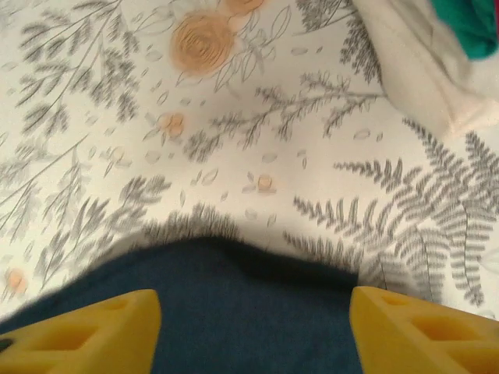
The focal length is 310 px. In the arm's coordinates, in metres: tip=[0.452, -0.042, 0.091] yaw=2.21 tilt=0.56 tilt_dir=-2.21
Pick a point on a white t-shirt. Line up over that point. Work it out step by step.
White t-shirt: pixel (413, 70)
Spot straight below the gripper: (278, 264)
Gap right in the picture ≈ 0.070 m
Gap up in the picture ≈ 0.096 m
Picture right, in the arm's axes = (cos(yaw), sin(yaw)) = (cos(2.21), sin(2.21)) = (-0.597, 0.803)
Picture up, in the arm's axes = (-sin(yaw), cos(yaw)) = (-0.803, -0.597)
Move = gap right × picture right + gap up × picture up = 0.070 × (-0.597, 0.803) + 0.096 × (-0.803, -0.597) = (-0.119, -0.001) m
Target = tip + move = (0.452, -0.042) + (-0.119, -0.001) = (0.333, -0.043) m
Distance to move = √((-0.119)² + (-0.001)²) = 0.119 m
Already lined up (within 0.02 m)? 0.119 ≥ 0.02, so no
